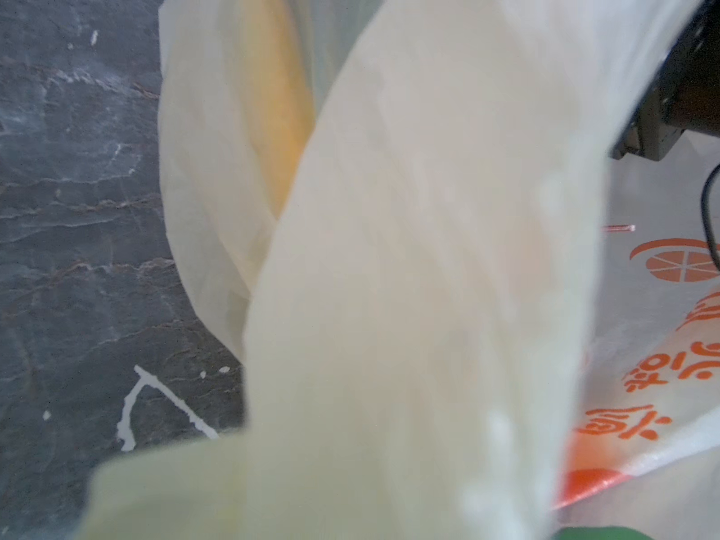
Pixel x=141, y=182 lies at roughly 10 centimetres from the camera.
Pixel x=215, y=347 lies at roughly 11 centimetres from the camera.
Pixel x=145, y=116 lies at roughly 11 centimetres from the camera.
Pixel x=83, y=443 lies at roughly 9 centimetres from the camera.
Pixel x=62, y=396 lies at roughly 9 centimetres from the camera.
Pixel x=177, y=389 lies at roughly 11 centimetres from the camera.
